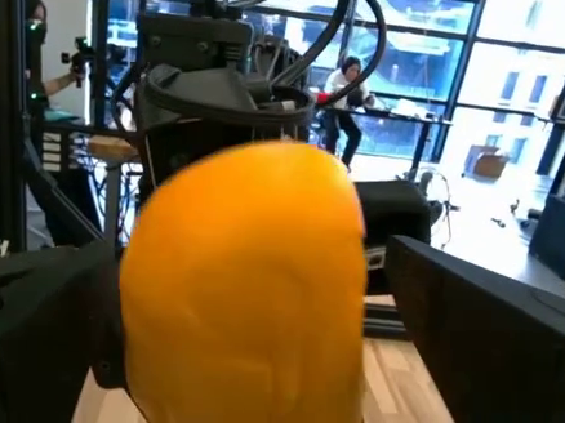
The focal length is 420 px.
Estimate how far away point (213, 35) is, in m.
0.211
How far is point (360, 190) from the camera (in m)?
0.183
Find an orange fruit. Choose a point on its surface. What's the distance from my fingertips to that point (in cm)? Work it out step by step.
Where the fingertips would meet: pixel (262, 258), depth ≈ 10.9 cm
Orange fruit: pixel (244, 266), depth ≈ 7.0 cm
Ahead = object depth − fingertip depth = 7.0 − 10.9 = -3.9 cm
Right of the fingertips ≈ -0.7 cm
Down from the fingertips ≈ -0.5 cm
Straight-line distance = √(ahead² + right² + down²) = √((-3.9)² + (-0.7)² + (-0.5)²) = 4.0 cm
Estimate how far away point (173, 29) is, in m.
0.211
